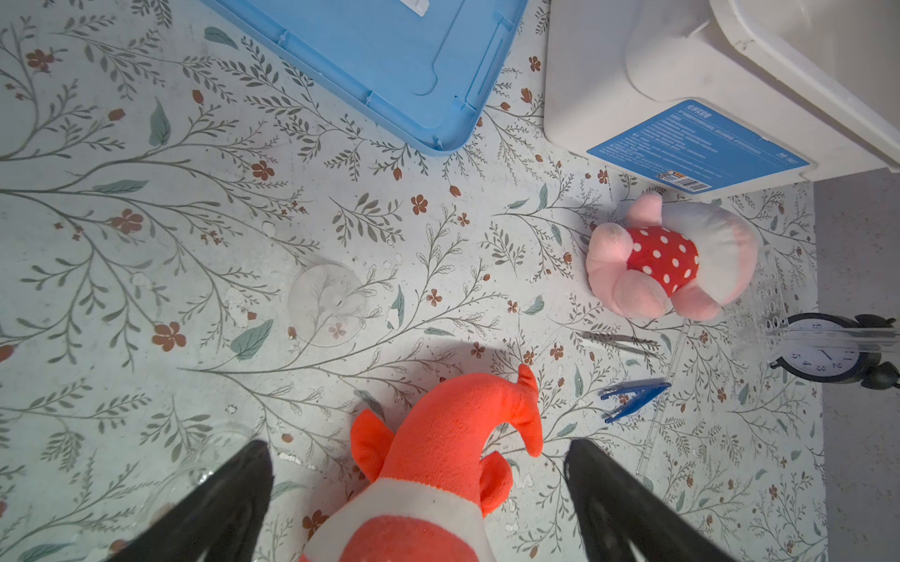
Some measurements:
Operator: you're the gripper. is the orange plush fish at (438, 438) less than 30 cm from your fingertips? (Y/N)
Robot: Y
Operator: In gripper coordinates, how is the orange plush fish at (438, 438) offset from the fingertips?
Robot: right 1.2 cm, then down 9.8 cm, then forward 8.3 cm
